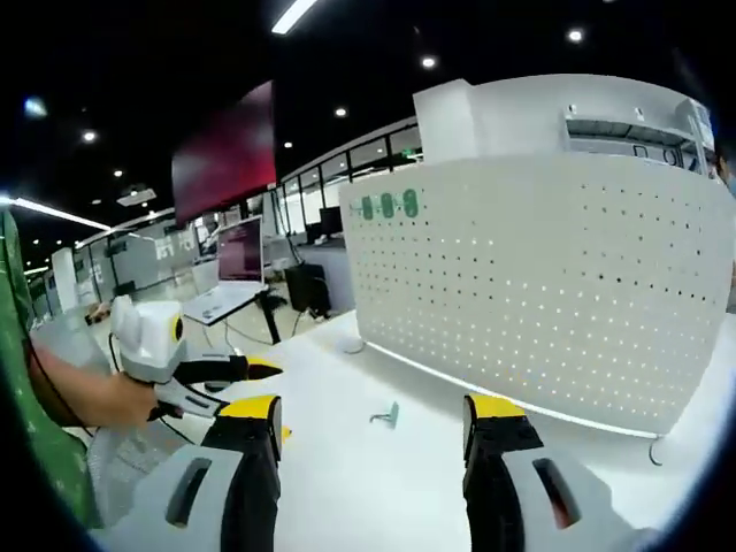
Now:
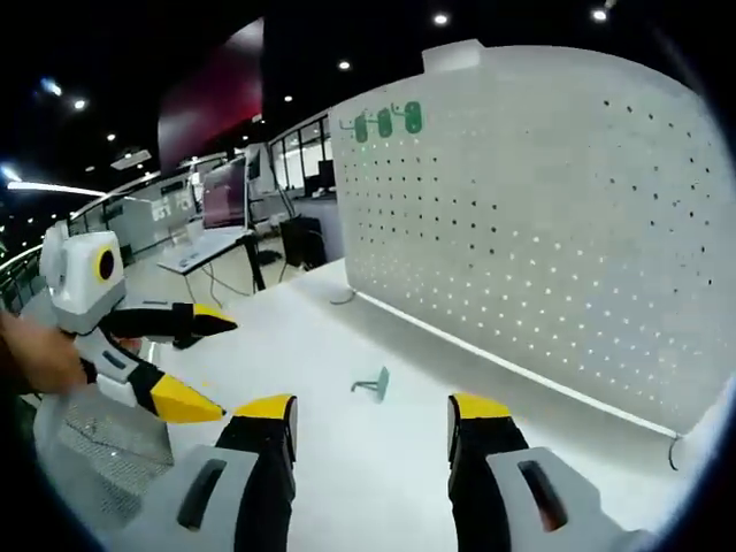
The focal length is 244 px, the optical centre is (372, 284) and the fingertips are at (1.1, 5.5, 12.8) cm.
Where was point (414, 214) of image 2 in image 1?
[416, 280]
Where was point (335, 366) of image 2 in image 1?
[351, 403]
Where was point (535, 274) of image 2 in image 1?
[524, 327]
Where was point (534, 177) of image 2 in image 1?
[520, 247]
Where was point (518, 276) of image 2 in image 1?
[510, 330]
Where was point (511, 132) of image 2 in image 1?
[497, 215]
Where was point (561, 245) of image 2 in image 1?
[545, 305]
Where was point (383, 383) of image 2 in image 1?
[395, 415]
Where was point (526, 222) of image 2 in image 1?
[516, 288]
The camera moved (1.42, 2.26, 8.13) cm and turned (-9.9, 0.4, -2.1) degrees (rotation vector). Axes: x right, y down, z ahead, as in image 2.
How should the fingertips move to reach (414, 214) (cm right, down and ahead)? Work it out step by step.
Same point in image 1: (416, 280)
Lens distortion: too large to triangulate
Estimated depth ≈ 31.8 cm
Right of the camera ≈ 5.8 cm
Down from the camera ≈ -9.6 cm
From the fingertips = (right, down, depth) - fingertips = (5.8, -9.6, 31.8) - (1.1, 5.5, 12.8) = (4.7, -15.1, 19.0) cm
Would the fingertips close on that exact spot? no
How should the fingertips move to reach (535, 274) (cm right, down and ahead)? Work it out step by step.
Same point in image 1: (524, 327)
Lens distortion: too large to triangulate
Estimated depth ≈ 21.9 cm
Right of the camera ≈ 17.5 cm
Down from the camera ≈ -1.1 cm
From the fingertips = (right, down, depth) - fingertips = (17.5, -1.1, 21.9) - (1.1, 5.5, 12.8) = (16.4, -6.6, 9.1) cm
Would the fingertips close on that exact spot? no
